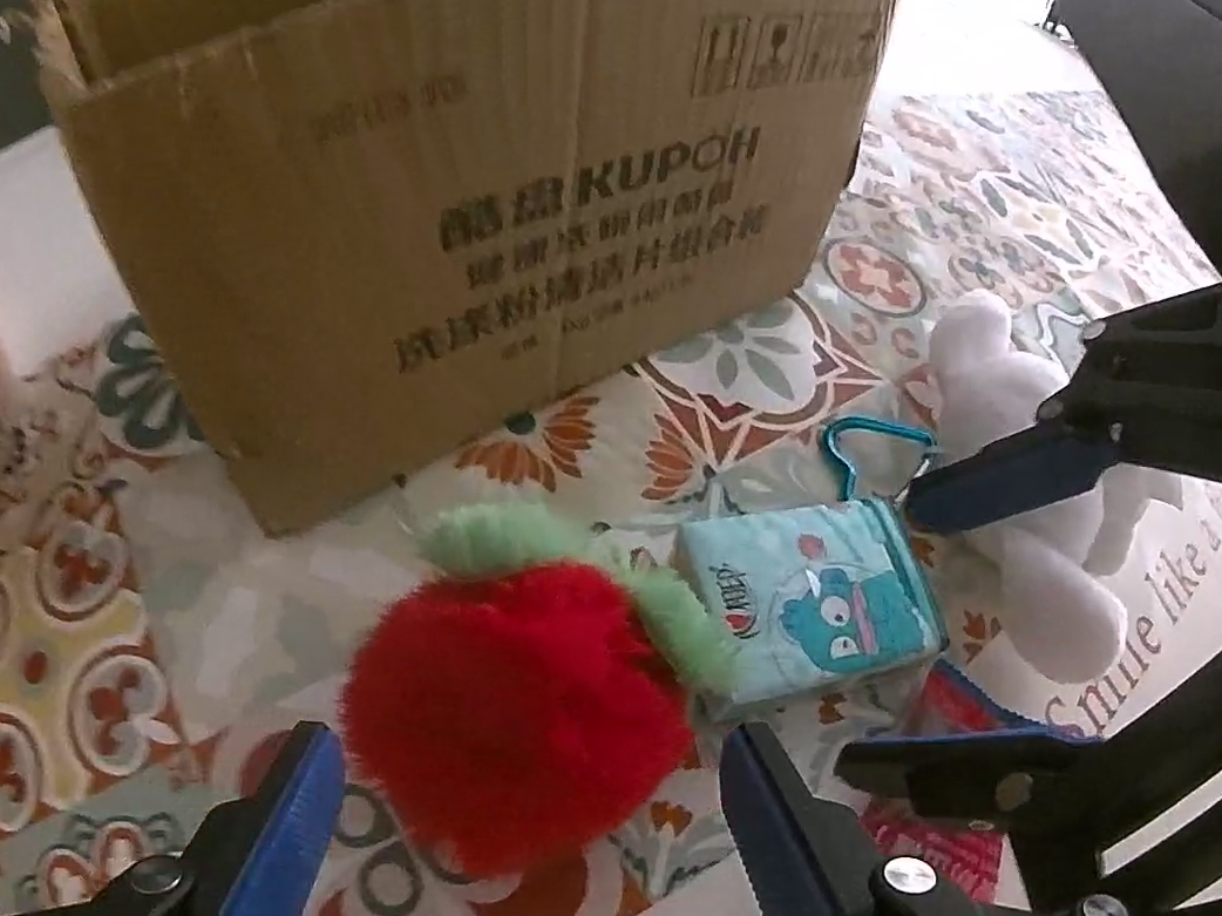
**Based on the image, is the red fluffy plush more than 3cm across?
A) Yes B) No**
A)

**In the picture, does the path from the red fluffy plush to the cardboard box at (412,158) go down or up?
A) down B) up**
B)

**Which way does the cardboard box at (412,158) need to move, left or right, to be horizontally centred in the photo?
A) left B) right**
B)

